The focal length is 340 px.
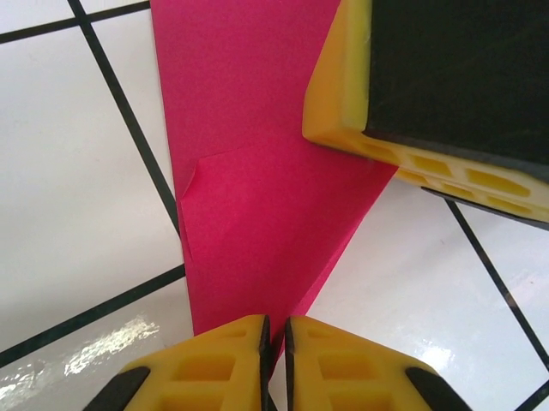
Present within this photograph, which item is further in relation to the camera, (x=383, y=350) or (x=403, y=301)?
(x=403, y=301)

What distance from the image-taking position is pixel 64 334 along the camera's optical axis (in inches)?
3.88

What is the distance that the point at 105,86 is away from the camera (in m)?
0.12

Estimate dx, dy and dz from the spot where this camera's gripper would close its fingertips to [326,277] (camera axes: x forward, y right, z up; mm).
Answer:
(25, 17, 10)

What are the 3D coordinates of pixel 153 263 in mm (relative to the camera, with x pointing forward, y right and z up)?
(109, -38, -18)

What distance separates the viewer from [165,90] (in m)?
0.12

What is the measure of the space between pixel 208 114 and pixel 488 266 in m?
0.12

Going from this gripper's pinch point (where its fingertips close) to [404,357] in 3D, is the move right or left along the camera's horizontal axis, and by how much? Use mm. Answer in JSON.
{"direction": "right", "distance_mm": 25}

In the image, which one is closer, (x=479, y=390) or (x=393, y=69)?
(x=393, y=69)

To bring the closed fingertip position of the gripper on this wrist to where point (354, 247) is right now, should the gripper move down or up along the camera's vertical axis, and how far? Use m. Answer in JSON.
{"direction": "up", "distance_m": 0.020}

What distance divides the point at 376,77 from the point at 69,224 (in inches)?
3.90

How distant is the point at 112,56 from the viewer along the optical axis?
4.87 inches

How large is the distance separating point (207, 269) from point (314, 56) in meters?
0.10

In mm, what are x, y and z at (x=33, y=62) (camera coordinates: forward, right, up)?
(117, -84, 51)

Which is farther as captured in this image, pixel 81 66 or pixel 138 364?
pixel 81 66

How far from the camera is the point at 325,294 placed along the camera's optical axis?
0.385ft

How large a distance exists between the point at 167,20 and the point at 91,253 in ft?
0.30

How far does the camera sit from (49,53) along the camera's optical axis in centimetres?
11.9

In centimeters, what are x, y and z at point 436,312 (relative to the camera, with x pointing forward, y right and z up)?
(12.4, 6.0, -3.9)

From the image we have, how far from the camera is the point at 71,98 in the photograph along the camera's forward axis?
0.383 ft

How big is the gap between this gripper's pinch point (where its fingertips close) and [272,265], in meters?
0.03

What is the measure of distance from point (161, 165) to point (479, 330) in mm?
131

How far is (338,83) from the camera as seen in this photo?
68 mm

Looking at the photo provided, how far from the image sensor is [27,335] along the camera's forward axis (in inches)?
3.80
